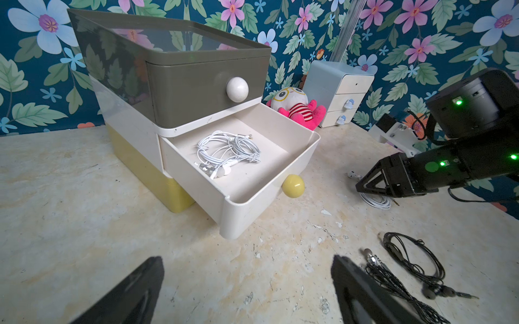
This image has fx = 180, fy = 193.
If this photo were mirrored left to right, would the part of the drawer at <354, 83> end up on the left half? yes
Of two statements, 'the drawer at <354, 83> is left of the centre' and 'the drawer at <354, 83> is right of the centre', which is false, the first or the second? the first
